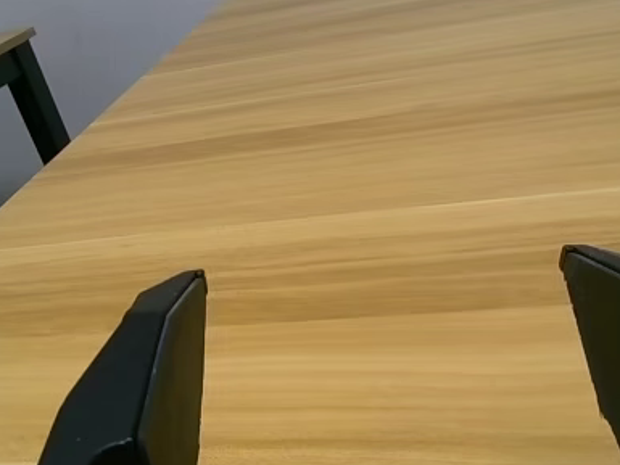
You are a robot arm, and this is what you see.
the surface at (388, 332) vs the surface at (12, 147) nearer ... the surface at (388, 332)
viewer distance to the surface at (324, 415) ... 19.2 cm
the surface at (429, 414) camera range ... 18.4 cm
